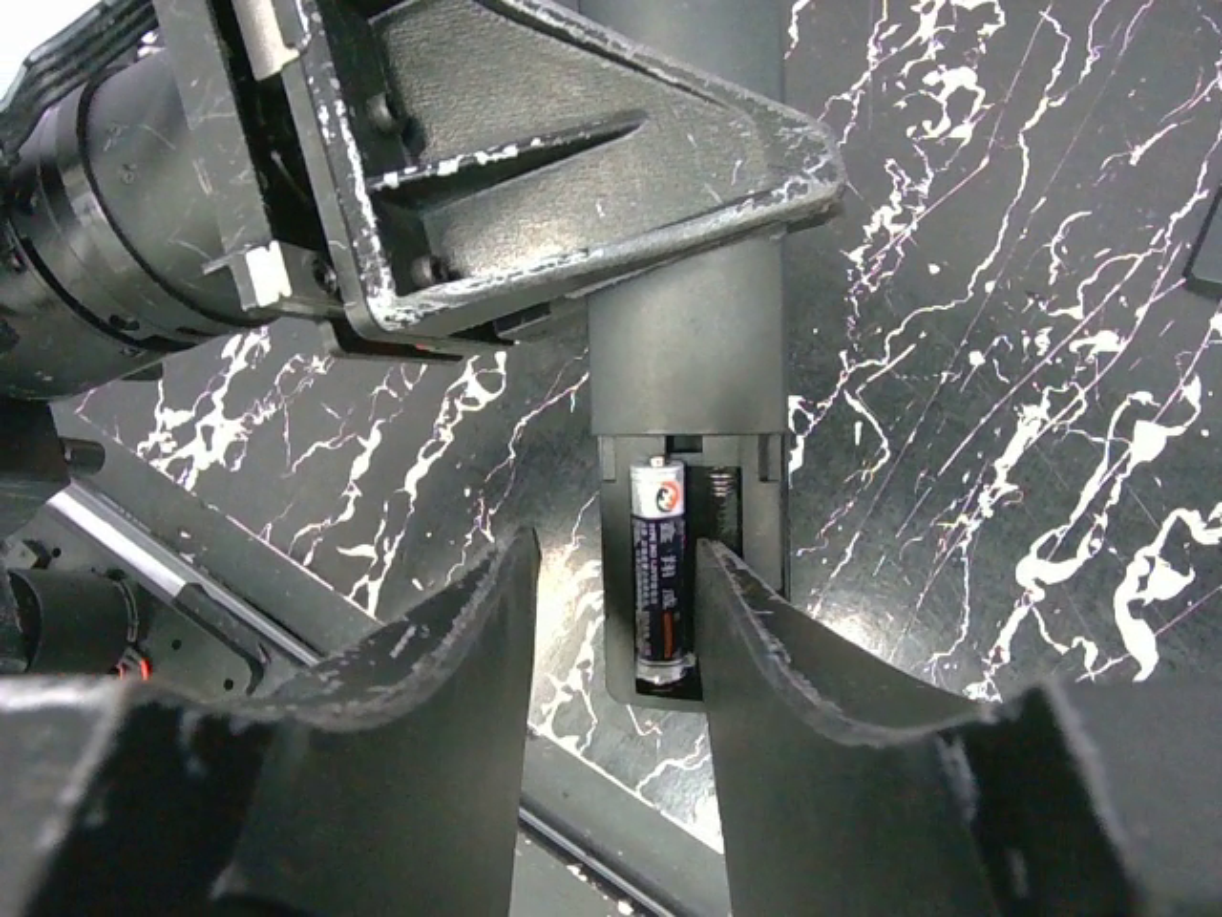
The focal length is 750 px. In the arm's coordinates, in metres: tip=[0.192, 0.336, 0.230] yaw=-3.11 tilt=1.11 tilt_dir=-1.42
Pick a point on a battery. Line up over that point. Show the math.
Battery: pixel (659, 505)
Going straight down, the gripper lands at: (609, 564)
Error right in the image: about 0.013 m
Error up in the image: about 0.010 m
Image right, in the arm's axes = (cos(yaw), sin(yaw)) = (cos(-3.11), sin(-3.11)) = (-1.000, -0.032)
Image up, in the arm's axes = (-sin(yaw), cos(yaw)) = (0.032, -1.000)
Move = error right * image right + error up * image up = 0.013 * (-1.000, -0.032) + 0.010 * (0.032, -1.000) = (-0.013, -0.010) m
New position = tip + move = (0.192, 0.336) + (-0.013, -0.010) = (0.179, 0.326) m
Length of the move = sqrt((-0.013)^2 + (-0.010)^2) = 0.016 m
Lined up to begin with (within 0.02 m)? 0.016 < 0.02, so yes
